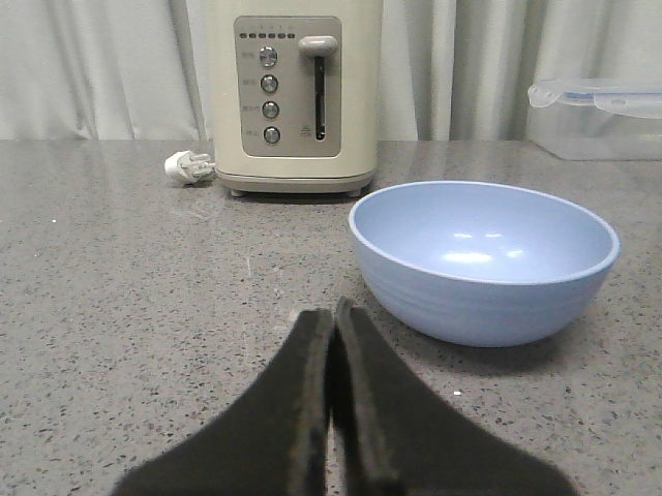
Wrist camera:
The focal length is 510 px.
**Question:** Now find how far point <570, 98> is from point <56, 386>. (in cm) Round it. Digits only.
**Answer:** 54

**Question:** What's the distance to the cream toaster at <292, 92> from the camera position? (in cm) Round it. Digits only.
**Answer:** 41

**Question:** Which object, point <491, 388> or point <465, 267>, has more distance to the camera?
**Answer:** point <465, 267>

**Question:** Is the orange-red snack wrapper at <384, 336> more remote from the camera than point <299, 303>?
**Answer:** not in this picture

